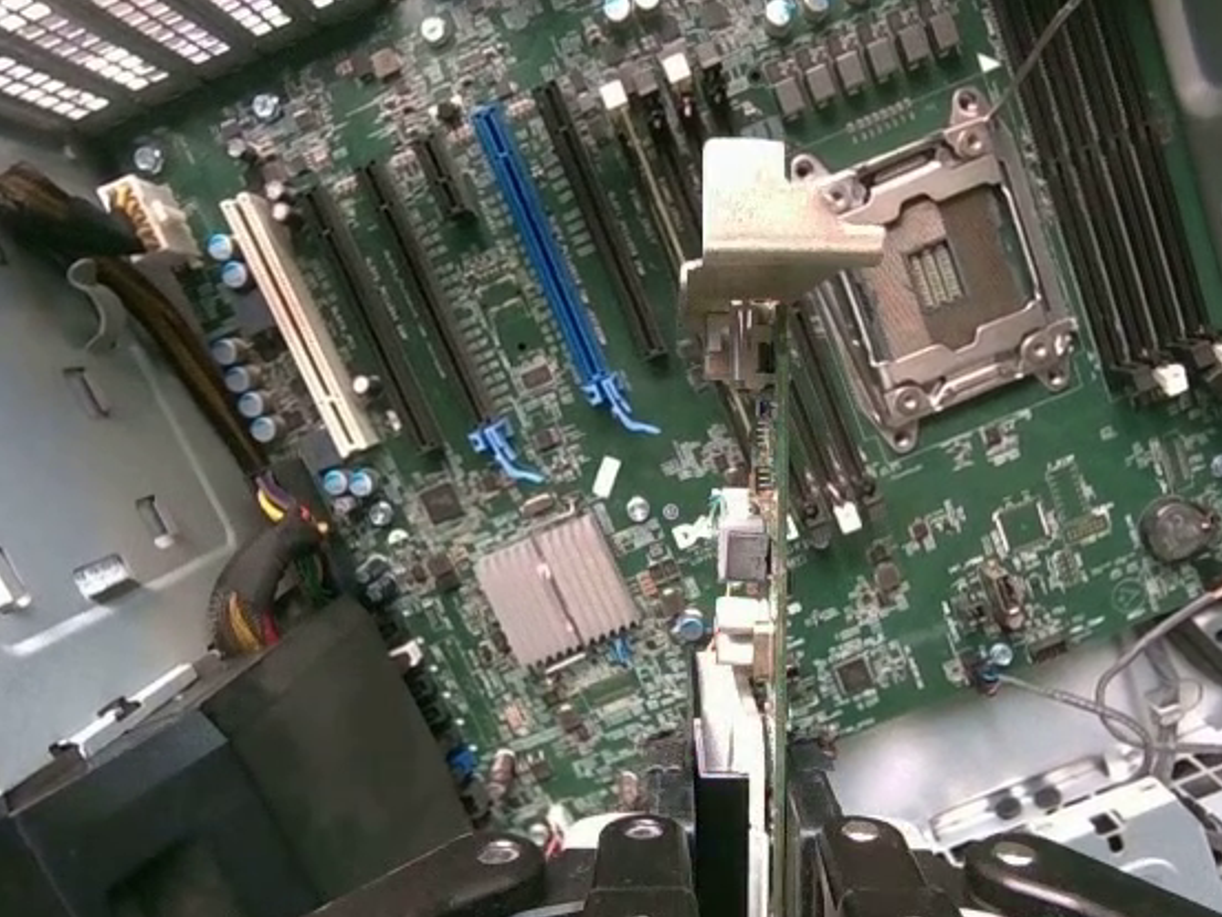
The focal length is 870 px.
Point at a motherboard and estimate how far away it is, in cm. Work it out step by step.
Pixel: (436, 211)
Opposite edges: (308, 468), (1191, 182)
Span in pixels = √((1191 − 308)² + (468 − 182)²) = 928 px
Actual span ≈ 30.9 cm
Depth = focal length × actual span ÷ span in pixels = 870 × 30.9 ÷ 928 = 29.0 cm
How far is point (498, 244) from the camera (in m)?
0.28
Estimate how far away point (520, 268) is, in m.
0.28
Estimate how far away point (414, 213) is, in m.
0.28
